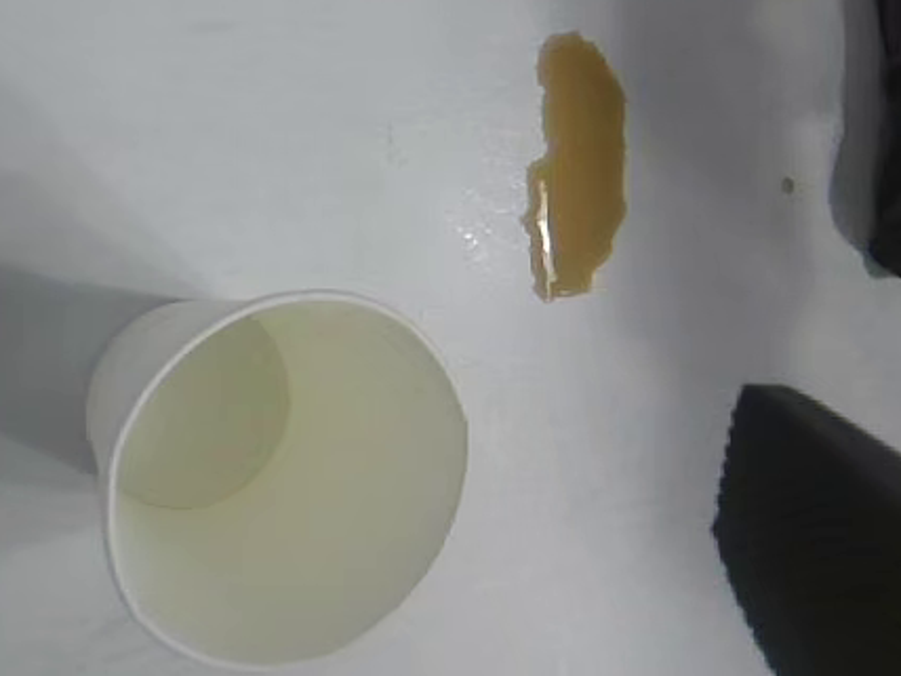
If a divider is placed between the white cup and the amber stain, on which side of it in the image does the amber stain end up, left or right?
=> right
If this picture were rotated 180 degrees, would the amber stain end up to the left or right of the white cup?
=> left
